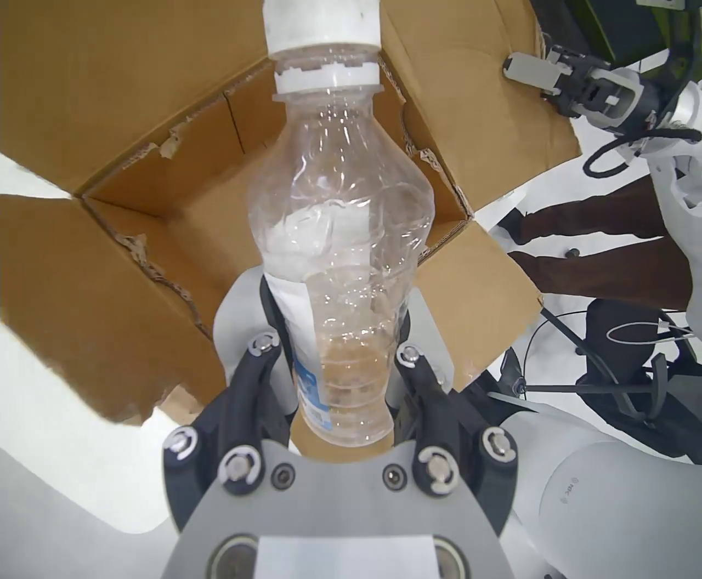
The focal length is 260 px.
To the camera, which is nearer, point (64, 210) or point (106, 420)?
point (106, 420)

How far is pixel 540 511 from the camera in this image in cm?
34.9

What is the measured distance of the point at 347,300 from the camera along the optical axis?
93mm

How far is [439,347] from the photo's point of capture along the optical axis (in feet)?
0.338

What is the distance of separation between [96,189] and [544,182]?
1.655m

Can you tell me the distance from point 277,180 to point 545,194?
5.306 ft

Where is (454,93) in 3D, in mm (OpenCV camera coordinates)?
(116, -203, 258)

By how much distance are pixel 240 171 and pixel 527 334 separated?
1539 mm

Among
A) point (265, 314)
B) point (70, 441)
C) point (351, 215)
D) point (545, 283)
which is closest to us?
point (351, 215)

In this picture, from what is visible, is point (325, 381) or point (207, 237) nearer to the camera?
point (325, 381)

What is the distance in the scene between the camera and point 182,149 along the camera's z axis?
0.245 meters

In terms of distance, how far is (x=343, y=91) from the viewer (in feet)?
0.241

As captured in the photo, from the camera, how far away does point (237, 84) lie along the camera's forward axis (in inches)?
8.64

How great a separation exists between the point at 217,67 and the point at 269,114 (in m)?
0.110

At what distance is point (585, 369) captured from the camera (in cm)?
146.0

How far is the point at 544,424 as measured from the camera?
45.1 centimetres

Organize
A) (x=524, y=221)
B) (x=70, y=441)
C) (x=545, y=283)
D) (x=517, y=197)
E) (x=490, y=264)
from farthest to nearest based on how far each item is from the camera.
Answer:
(x=524, y=221) > (x=545, y=283) > (x=517, y=197) > (x=70, y=441) > (x=490, y=264)

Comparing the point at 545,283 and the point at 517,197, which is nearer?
the point at 517,197

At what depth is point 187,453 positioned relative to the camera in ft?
0.216

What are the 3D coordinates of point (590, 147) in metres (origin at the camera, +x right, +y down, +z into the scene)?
(1.347, -0.784, 1.310)

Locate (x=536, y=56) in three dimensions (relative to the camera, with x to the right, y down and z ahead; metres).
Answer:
(0.204, -0.247, 0.249)

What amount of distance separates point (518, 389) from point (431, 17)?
3.422 ft

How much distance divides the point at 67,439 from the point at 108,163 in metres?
0.428
